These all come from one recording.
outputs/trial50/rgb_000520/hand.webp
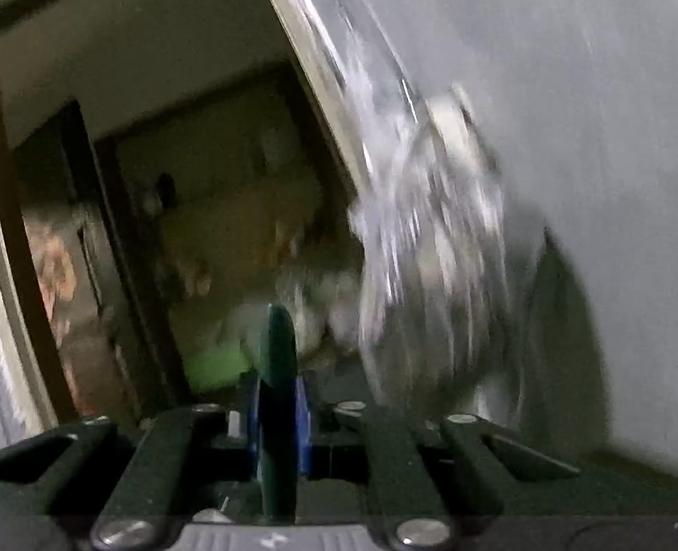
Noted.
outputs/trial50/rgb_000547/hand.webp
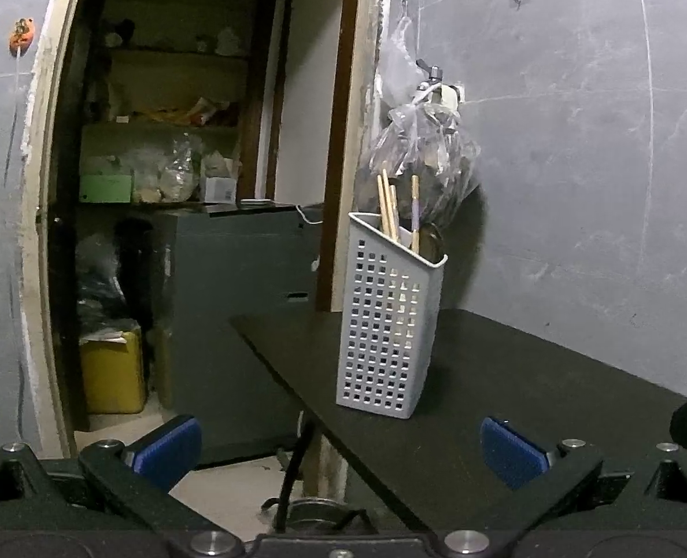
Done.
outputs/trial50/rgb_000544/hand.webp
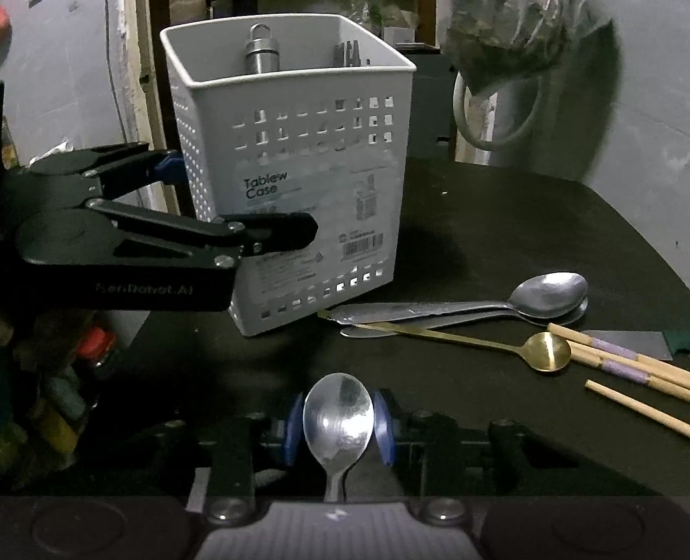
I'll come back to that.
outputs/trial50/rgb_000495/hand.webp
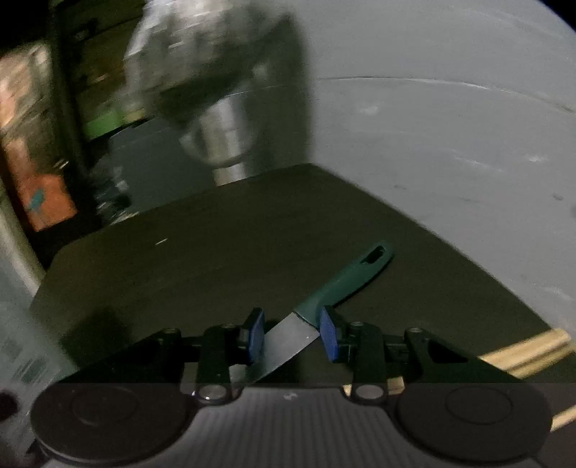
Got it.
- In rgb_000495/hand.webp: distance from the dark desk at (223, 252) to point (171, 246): 2.8 inches.
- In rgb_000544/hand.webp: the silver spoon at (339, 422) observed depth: 4.9 inches.
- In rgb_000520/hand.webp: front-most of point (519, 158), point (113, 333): Point (519, 158).
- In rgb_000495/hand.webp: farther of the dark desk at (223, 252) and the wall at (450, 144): The dark desk.
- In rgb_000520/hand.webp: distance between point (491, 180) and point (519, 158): 3.2 inches.
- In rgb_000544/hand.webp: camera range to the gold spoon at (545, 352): 7.2 inches.
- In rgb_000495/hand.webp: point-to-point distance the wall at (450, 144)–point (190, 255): 10.1 inches.
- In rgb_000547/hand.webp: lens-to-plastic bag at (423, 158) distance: 28.3 inches.
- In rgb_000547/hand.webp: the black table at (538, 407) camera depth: 16.5 inches.
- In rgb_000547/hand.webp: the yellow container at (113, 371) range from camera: 60.3 inches.
